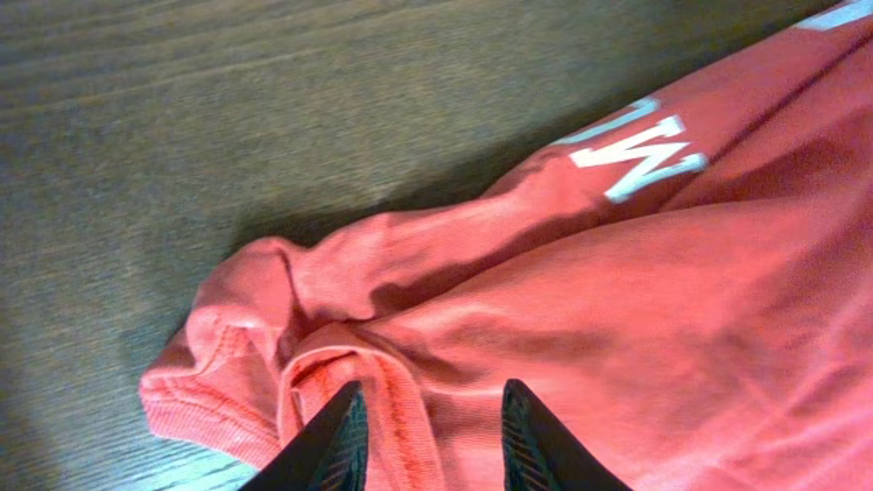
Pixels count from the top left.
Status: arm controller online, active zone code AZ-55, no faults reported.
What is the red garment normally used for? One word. Wearing
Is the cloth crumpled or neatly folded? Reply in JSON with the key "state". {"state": "crumpled"}
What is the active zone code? The active zone code is AZ-55.
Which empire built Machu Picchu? The Inca Empire
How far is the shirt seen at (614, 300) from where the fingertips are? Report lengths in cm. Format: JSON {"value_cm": 10.0}
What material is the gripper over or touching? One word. Fabric
